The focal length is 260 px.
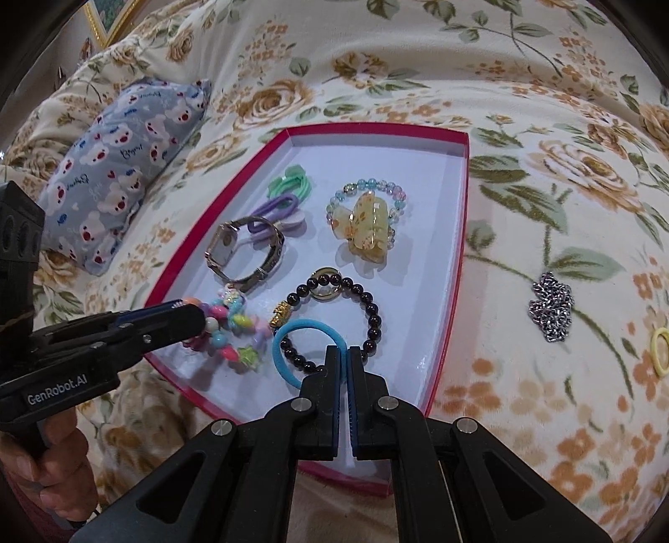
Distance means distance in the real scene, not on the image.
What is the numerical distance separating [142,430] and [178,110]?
2.218ft

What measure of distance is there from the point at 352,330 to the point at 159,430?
15.1 cm

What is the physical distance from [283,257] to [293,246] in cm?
1.2

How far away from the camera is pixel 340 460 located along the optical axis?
0.112m

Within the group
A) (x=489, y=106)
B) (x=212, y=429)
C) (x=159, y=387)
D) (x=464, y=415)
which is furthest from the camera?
(x=489, y=106)

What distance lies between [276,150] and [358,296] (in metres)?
0.216

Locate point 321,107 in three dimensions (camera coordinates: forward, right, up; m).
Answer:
(0.369, -0.032, 0.311)

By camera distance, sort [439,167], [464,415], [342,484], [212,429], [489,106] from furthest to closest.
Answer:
[489,106] > [439,167] > [464,415] > [342,484] > [212,429]

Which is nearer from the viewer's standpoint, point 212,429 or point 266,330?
point 212,429

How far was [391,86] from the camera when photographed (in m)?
0.344

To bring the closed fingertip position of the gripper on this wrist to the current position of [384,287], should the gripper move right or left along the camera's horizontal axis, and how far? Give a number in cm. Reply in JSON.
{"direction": "right", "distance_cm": 2.7}

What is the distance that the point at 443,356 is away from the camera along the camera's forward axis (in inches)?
4.20

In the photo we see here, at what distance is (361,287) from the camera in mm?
156

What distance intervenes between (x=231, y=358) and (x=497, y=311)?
0.168m

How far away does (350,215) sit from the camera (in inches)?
6.48

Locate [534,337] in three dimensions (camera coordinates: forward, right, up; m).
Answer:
(0.117, 0.114, -0.030)

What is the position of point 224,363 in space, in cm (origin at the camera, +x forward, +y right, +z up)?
(15.7, -7.8, -5.2)

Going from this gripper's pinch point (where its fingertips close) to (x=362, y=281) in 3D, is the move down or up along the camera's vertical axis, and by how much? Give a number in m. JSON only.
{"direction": "up", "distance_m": 0.040}

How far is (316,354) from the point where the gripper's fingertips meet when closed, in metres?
0.024

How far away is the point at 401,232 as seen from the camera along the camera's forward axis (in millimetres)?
181

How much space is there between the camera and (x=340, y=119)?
0.334m

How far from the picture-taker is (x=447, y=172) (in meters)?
0.205

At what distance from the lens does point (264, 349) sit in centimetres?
15.7

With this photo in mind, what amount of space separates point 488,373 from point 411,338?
0.160 feet

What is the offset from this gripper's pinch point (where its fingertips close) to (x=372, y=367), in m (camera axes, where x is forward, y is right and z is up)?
(0.008, 0.017, -0.008)

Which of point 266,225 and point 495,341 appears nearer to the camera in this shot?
point 495,341

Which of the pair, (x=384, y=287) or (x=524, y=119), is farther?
(x=524, y=119)
